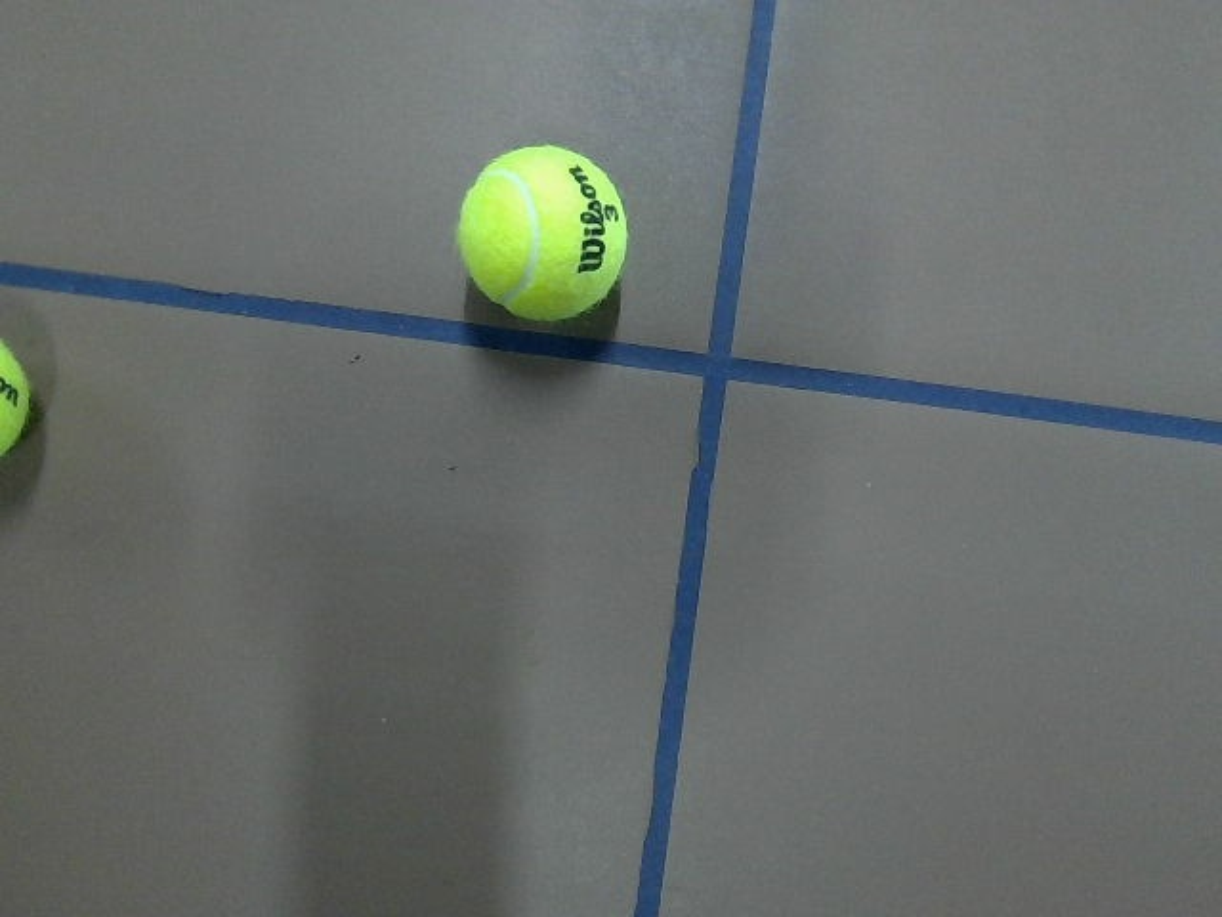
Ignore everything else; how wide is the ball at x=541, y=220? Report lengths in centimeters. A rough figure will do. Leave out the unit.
6
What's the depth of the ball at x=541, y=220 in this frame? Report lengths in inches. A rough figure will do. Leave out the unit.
13
